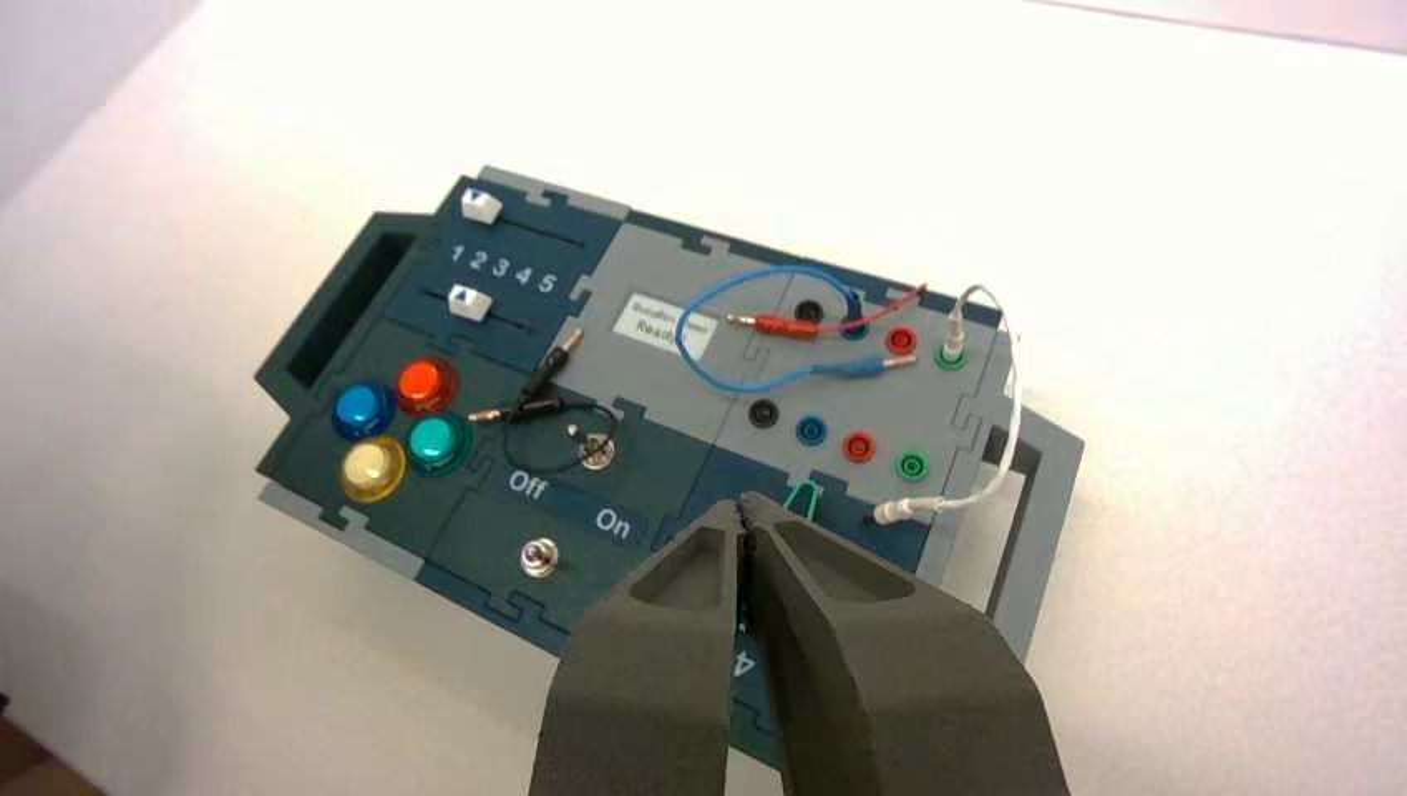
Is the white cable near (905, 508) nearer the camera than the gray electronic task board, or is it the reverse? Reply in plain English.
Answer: Looks like the white cable.
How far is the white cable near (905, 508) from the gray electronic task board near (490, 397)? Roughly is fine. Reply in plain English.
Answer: Just about 202 mm.
